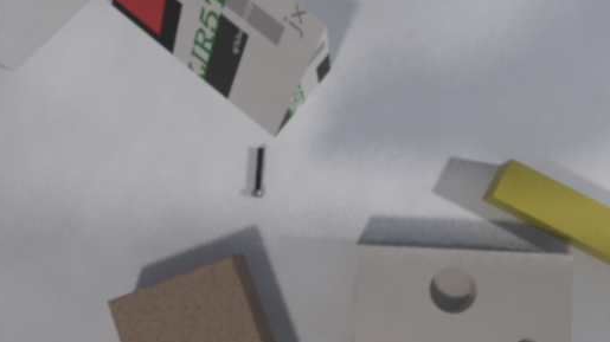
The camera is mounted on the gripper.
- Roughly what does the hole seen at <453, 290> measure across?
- 2.3 centimeters
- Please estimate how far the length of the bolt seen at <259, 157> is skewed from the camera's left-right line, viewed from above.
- 86 deg
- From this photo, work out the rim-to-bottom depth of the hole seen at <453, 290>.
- 1.3 centimeters
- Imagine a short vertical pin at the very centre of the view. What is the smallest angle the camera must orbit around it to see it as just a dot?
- 10 deg
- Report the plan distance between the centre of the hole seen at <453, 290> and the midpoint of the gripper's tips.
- 6.6 centimeters
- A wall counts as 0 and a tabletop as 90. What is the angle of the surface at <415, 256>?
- 90 deg
